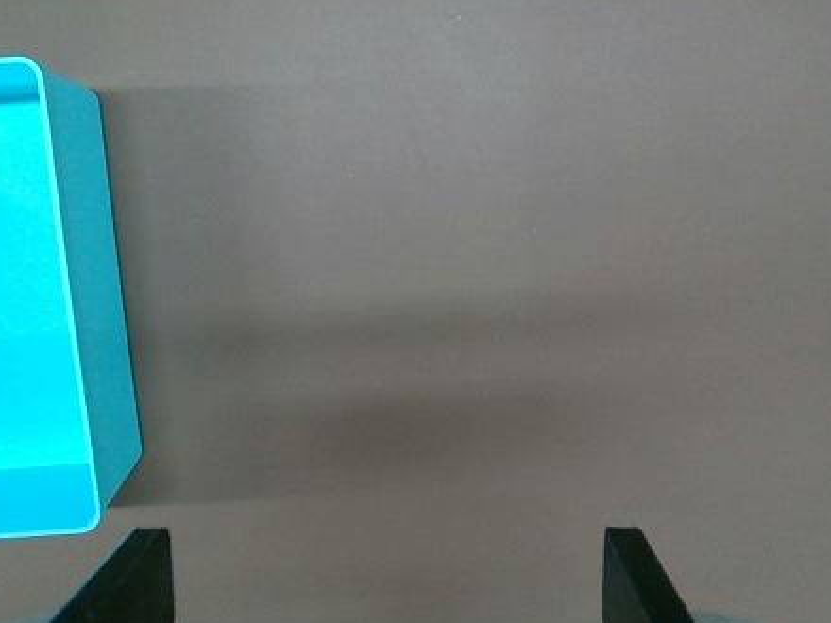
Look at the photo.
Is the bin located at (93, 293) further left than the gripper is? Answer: Yes
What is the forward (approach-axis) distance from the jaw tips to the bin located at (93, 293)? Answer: About 34.9cm
